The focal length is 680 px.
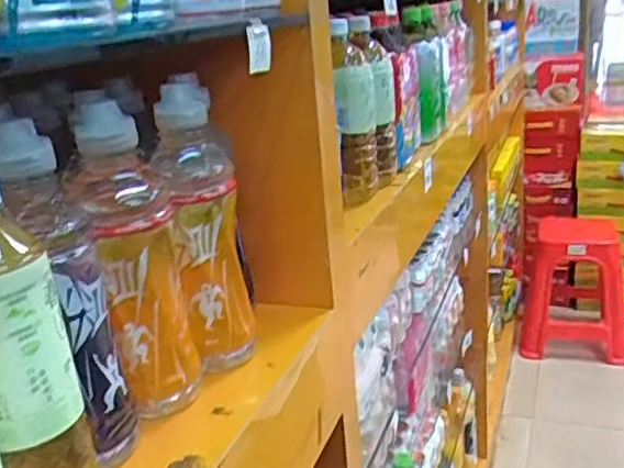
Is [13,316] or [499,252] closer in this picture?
[13,316]

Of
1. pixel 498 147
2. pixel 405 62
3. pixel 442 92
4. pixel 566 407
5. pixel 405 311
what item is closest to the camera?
pixel 405 62

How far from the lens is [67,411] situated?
386 mm

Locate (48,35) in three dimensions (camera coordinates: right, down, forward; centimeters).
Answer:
(-12.5, -9.4, 32.8)

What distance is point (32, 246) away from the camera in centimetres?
37.0

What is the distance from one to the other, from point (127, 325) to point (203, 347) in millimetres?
84

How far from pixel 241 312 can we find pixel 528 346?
2.38 metres

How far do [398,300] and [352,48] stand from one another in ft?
1.37

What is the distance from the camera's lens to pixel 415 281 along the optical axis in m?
1.17

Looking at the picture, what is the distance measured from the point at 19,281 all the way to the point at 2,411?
0.229 feet

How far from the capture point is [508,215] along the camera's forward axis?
265.3 cm

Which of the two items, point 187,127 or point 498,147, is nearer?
point 187,127

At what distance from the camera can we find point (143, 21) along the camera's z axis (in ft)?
1.35

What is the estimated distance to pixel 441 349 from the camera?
1455mm

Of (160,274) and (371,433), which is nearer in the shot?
(160,274)

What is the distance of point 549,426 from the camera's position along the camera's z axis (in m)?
2.24

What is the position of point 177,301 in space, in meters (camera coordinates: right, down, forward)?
(-0.101, 0.051, 0.515)

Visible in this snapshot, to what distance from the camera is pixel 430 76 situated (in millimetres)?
1172

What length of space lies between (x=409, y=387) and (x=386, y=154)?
0.53 meters

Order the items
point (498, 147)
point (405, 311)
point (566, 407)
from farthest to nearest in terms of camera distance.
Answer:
point (498, 147) → point (566, 407) → point (405, 311)

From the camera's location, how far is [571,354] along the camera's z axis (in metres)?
2.71

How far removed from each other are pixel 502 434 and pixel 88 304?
1970 millimetres

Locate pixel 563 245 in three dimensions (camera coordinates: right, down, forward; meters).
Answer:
(1.015, 0.047, 2.741)
